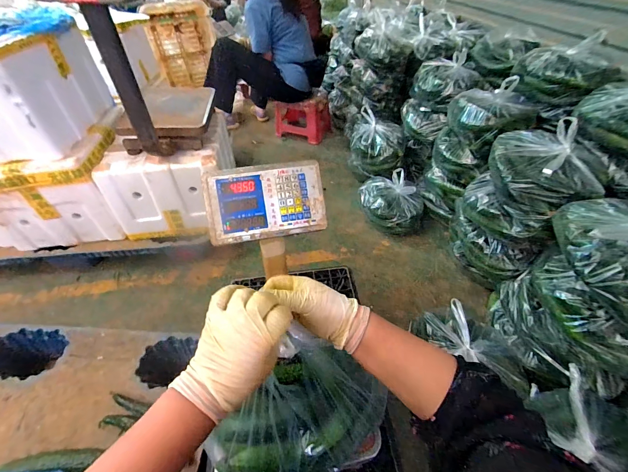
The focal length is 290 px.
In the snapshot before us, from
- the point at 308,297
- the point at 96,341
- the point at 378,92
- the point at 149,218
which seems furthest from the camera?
the point at 378,92

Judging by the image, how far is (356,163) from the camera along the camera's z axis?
156.5 centimetres

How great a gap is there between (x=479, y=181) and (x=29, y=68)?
1.40 m

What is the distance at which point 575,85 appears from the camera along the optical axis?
97.4 centimetres

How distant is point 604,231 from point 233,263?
3.952ft

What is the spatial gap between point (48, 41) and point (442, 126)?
57.61 inches

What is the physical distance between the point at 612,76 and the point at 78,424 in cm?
178.0

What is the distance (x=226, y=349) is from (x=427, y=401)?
23.6cm

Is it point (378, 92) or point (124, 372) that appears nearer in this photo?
point (124, 372)

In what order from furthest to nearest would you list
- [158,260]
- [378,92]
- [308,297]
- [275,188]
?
[378,92], [158,260], [275,188], [308,297]

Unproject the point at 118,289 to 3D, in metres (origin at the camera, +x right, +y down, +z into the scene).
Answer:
(-0.786, 0.216, 1.187)

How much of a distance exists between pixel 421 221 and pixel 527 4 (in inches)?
44.40

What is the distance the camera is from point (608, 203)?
2.307 ft

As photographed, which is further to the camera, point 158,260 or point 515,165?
point 158,260

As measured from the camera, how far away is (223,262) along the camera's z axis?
1.27m

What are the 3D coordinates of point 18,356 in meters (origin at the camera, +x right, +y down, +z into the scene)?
(-0.835, 0.339, 0.834)

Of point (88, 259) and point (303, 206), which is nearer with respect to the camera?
point (303, 206)

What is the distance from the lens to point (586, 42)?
3.130 ft

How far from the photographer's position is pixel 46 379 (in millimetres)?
803

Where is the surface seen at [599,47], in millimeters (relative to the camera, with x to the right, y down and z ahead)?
(1039, -685, 1072)

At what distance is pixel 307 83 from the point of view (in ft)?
6.17

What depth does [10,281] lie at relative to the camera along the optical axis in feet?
3.90

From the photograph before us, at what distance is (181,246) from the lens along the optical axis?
3.986 ft
